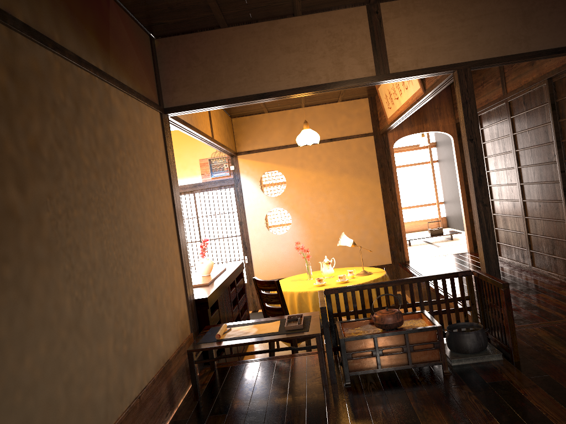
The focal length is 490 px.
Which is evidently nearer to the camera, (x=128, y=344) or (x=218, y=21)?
(x=128, y=344)

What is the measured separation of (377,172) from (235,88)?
13.9ft

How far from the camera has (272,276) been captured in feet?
25.1

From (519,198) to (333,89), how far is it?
311cm

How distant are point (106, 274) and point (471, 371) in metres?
2.24

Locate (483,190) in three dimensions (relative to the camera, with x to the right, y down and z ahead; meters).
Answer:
(1.51, -0.05, 3.68)

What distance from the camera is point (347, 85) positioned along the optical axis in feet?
12.2

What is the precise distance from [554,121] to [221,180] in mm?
4688

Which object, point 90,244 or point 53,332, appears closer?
point 53,332

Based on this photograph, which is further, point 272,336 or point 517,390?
point 272,336

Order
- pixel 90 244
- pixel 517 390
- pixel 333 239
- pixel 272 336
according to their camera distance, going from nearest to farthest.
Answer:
pixel 90 244 < pixel 517 390 < pixel 272 336 < pixel 333 239

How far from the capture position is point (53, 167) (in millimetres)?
2020

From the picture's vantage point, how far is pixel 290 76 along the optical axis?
12.3 feet

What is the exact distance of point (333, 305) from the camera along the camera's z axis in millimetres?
4948

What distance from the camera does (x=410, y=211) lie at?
15872 millimetres

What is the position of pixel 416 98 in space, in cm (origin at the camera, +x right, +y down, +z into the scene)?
(135, -100, 495)

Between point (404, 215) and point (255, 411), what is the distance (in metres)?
13.6

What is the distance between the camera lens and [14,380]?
5.18ft

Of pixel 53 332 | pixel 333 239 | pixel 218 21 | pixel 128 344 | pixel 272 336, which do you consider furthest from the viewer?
pixel 333 239

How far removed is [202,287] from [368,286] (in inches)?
61.4

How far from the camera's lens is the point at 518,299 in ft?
14.8

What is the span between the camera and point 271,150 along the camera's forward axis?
7658 millimetres

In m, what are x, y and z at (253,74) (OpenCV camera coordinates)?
(-0.22, -0.95, 3.77)
